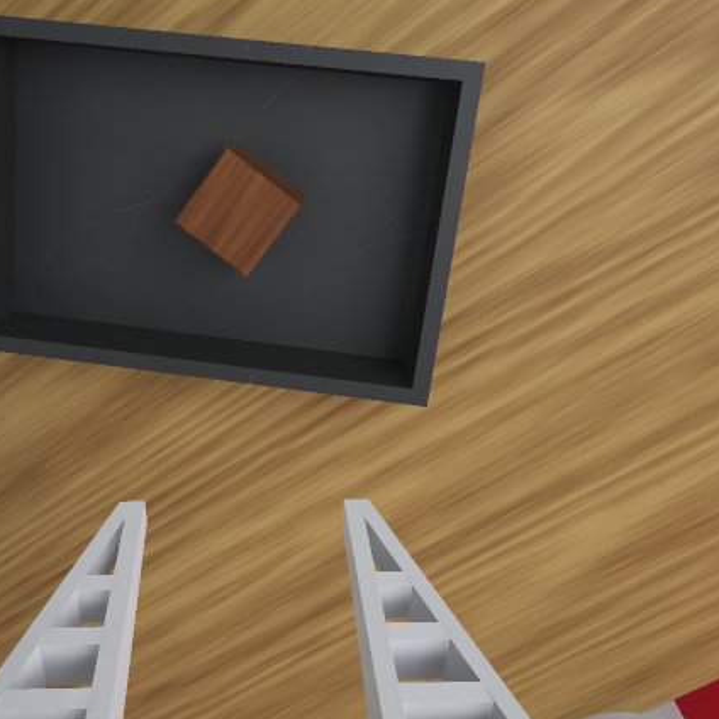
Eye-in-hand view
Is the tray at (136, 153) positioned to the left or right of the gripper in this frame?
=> Left.
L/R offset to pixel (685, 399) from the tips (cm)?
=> Right: 19.7cm.
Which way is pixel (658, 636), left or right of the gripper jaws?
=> Right.
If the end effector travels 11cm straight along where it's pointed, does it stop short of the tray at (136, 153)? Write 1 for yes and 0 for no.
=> 1
